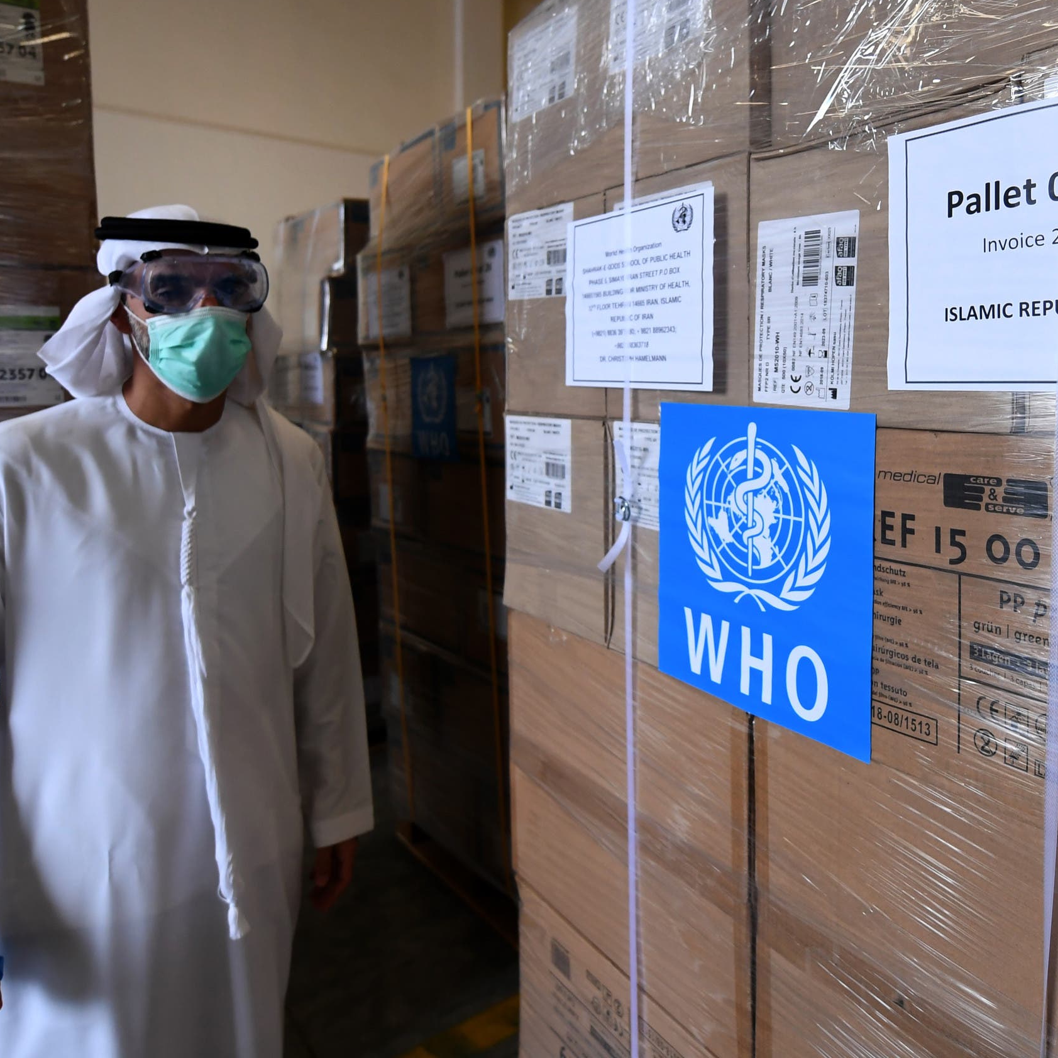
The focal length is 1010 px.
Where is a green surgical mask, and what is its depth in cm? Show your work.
Pixel: (195, 350)
Edges: (134, 343), (249, 353)
Size in the image = sqrt((249 - 134)**2 + (353 - 343)**2) = 115 px
True size ~ 15.4 cm
Distance = focal length * true size / size in the image = 1010 * 15.4 / 115 = 135.3 cm
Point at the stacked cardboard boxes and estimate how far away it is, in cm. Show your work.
Pixel: (440, 480)
Edges: (434, 132), (453, 860)
Size in the image = sqrt((453 - 434)**2 + (860 - 132)**2) = 728 px
True size ~ 154.7 cm
Distance = focal length * true size / size in the image = 1010 * 154.7 / 728 = 214.6 cm
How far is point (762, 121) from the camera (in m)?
0.884
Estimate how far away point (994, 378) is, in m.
0.720
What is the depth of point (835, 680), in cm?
83.8
